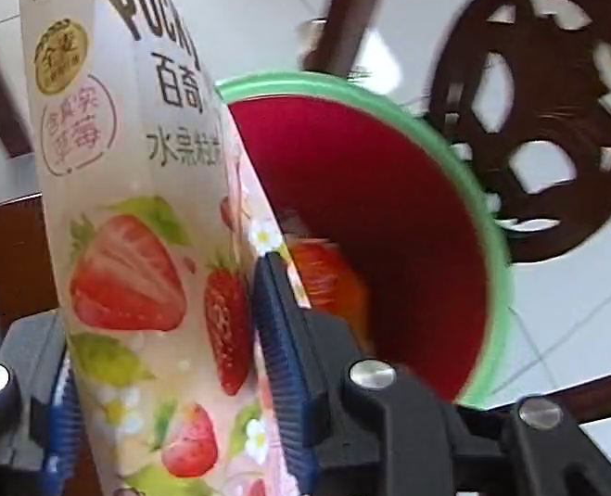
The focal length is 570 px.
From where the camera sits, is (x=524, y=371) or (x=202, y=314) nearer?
(x=202, y=314)

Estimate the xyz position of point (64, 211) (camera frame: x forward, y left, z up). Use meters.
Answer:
(0.085, 0.038, 0.005)

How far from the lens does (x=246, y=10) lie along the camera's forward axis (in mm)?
1221

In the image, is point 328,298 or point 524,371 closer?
point 328,298

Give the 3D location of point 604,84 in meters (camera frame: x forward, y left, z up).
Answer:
(0.274, -0.168, 0.077)

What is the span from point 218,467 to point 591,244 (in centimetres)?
121.7

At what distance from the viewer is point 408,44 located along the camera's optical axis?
125.3 centimetres

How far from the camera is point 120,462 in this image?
84 millimetres

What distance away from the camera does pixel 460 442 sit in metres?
0.079

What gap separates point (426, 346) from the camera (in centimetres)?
39.0

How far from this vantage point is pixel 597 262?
1119 mm

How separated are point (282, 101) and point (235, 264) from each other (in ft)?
0.848

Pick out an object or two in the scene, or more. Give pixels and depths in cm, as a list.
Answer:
- pink snack box (161, 286): 8.6 cm
- bin (407, 211): 39.8 cm

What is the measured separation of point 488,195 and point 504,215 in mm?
18

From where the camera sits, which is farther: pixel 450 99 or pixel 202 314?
pixel 450 99

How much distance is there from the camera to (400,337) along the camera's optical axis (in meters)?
0.431

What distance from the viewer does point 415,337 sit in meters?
0.412

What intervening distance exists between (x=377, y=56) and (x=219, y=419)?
123.4 centimetres
